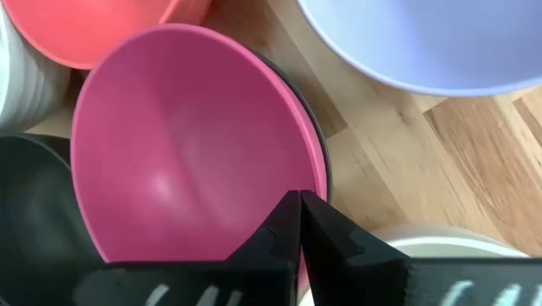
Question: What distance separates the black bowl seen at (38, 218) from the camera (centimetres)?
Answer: 26.8

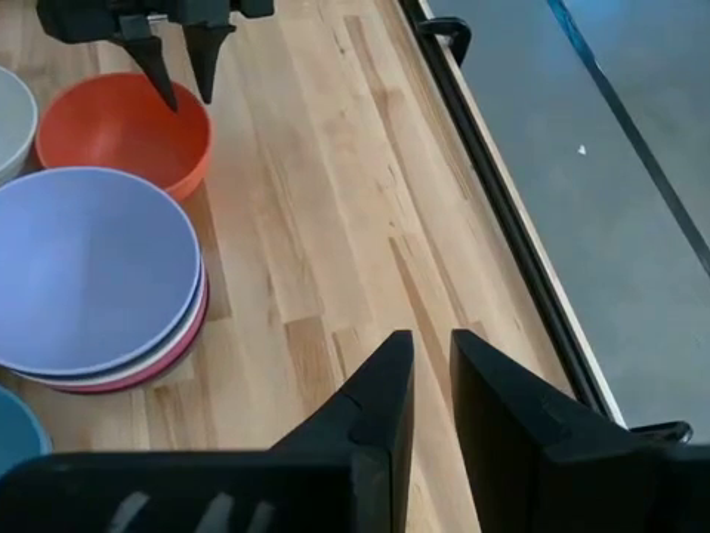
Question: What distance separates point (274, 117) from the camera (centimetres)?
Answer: 59.6

